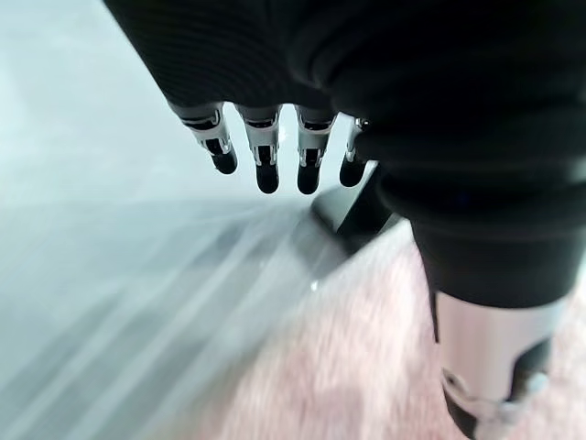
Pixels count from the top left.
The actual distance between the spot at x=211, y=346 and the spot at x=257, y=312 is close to 1 inch.
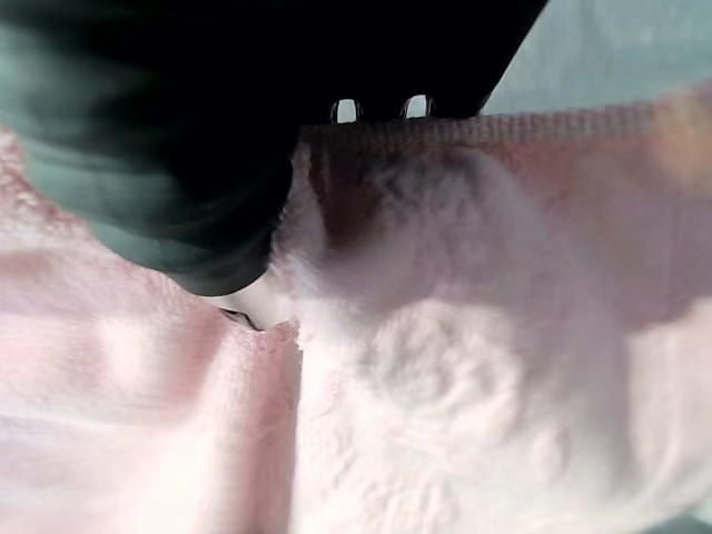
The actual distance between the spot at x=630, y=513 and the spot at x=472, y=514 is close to 3 inches.
